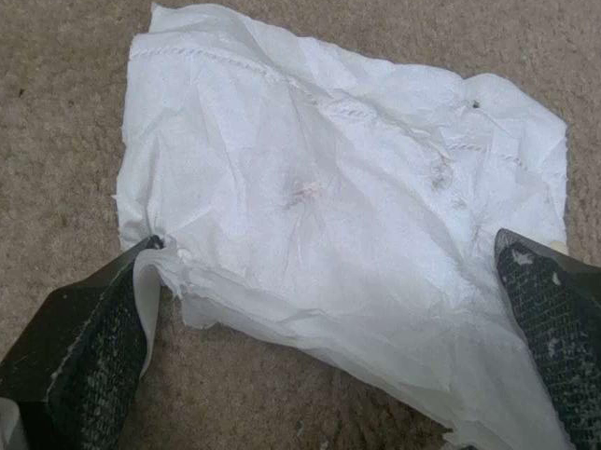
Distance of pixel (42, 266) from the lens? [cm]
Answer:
14.5 centimeters
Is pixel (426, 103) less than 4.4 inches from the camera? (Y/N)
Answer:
N
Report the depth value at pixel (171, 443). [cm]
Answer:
13.3 centimeters
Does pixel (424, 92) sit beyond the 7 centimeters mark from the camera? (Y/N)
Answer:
Y
